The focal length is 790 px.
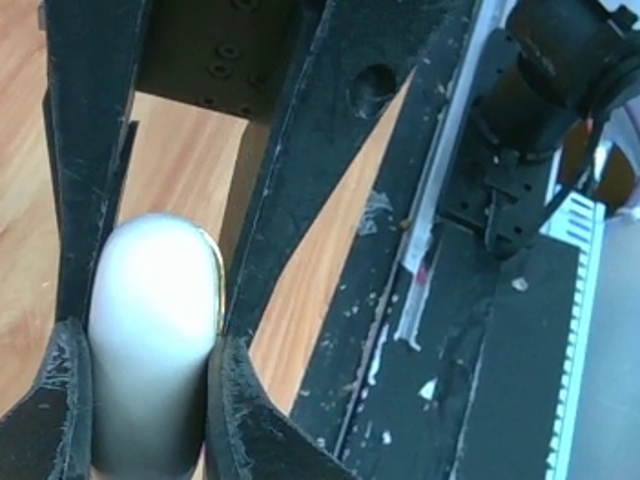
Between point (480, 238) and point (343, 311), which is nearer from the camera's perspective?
point (343, 311)

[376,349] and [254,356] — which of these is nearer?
[254,356]

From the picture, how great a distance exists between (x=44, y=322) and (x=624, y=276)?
398 mm

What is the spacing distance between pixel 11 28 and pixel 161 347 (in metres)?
0.48

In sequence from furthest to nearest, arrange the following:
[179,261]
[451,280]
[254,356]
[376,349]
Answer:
[451,280]
[376,349]
[254,356]
[179,261]

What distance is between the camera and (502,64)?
64.5cm

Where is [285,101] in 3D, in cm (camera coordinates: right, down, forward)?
(-0.7, -2.4, 14.1)

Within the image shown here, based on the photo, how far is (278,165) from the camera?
14.6 cm

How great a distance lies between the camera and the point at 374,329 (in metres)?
0.51

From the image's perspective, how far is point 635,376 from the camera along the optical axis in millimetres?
554

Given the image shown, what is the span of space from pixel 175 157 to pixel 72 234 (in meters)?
0.38

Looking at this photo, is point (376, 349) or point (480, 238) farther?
point (480, 238)

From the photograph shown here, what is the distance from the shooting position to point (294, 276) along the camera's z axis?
50.8cm

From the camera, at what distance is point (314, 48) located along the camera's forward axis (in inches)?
5.35

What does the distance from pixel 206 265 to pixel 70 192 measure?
3.1cm

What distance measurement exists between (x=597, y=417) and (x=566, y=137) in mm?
206

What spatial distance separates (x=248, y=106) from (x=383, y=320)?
0.35 metres

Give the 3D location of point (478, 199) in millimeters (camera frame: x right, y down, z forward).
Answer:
(105, -28, 579)

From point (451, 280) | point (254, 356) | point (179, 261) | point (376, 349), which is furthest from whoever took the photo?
point (451, 280)

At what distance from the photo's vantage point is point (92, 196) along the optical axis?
0.14m

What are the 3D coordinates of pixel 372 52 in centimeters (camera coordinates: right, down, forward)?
(0.8, -3.2, 13.8)

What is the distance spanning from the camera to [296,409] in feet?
1.53

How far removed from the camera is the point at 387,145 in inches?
23.34
